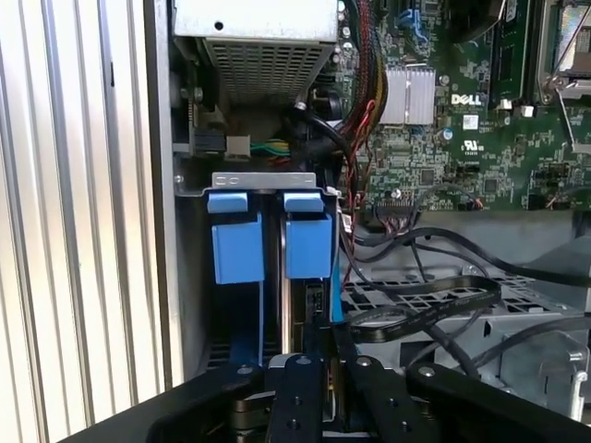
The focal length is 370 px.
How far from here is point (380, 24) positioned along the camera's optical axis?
0.920ft

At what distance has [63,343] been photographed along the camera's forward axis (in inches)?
11.82

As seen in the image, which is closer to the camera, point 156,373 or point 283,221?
point 283,221

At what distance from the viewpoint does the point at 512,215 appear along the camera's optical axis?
333mm

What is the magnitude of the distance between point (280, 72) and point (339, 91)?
112mm

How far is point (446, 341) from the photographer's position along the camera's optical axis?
236 millimetres

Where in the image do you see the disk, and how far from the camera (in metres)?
(300, 278), 0.166 metres

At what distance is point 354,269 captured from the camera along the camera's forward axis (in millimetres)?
296

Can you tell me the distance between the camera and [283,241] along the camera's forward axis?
163 mm

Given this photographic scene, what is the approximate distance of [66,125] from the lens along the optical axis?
0.28 meters

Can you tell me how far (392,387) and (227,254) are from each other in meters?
0.09

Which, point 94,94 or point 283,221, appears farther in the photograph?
point 94,94

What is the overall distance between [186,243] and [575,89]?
338 mm

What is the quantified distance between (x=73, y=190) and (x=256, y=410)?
26.3cm

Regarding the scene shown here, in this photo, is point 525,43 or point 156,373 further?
point 156,373

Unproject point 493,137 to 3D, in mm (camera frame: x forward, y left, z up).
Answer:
(307, -168, 76)

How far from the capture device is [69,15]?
0.27 meters

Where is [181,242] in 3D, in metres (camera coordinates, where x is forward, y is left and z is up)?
(0.152, 0.047, -0.007)
